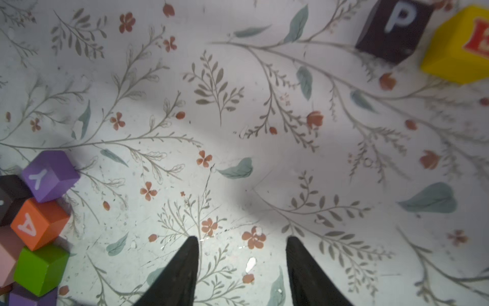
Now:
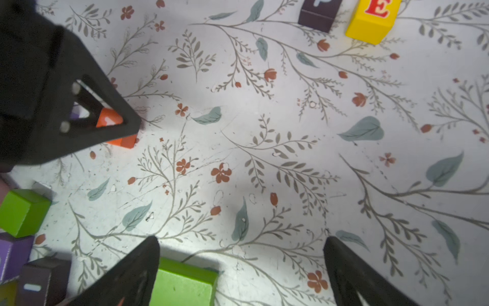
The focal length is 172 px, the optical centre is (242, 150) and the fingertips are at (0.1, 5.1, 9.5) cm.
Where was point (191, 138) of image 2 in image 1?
[217, 194]
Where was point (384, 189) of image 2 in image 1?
[449, 271]
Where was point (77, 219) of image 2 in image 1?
[99, 274]
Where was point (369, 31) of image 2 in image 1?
[460, 70]
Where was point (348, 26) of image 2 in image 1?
[427, 55]
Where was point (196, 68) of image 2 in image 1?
[219, 105]
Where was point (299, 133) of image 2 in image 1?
[349, 198]
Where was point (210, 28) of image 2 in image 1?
[236, 50]
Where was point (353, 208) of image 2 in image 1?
[408, 289]
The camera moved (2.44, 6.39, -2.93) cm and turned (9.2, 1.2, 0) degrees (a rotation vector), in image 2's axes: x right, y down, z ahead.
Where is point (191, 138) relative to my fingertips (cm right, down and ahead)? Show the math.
Match in image 1: (217, 194)
Lens distortion: small
Without the rotation = (217, 194) rotated by (-9.2, -1.2, 0) degrees = (212, 225)
Shift in y = 225 − 138 = 87 px
Pixels from centre = 225 − 150 = 75 px
Depth = (focal length × move down − pixels from centre × move ahead) / shift = (172 × 6.39 − 75 × (-2.93)) / 87 = (1099.08 − (-219.75)) / 87 = 1318.83 / 87 = 15.2 cm
Right of the camera = (x − centre x) × depth / focal length = (191 − 242) × 15.2 / 172 = -4.5 cm
Down from the camera = (y − centre y) × depth / focal length = (138 − 150) × 15.2 / 172 = -1.1 cm
From the fingertips = (right, down, depth) − fingertips = (-4.5, -1.1, 15.2) − (0.1, 5.1, 9.5) = (-4.6, -6.2, 5.7) cm
Between the fingers? no
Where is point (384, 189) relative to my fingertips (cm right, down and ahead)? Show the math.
Match in image 1: (449, 271)
Lens distortion: small
Without the rotation = (449, 271) rotated by (-9.2, -1.2, 0) degrees = (468, 314)
Shift in y = 314 − 189 = 125 px
Pixels from centre = 314 − 150 = 164 px
Depth = (focal length × move down − pixels from centre × move ahead) / shift = (172 × 6.39 − 164 × (-2.93)) / 125 = (1099.08 − (-480.52)) / 125 = 1579.6 / 125 = 12.6 cm
Right of the camera ≈ 10.5 cm
Down from the camera ≈ 2.6 cm
From the fingertips = (right, down, depth) − fingertips = (10.5, 2.6, 12.6) − (0.1, 5.1, 9.5) = (10.4, -2.5, 3.1) cm
Between the fingers? no
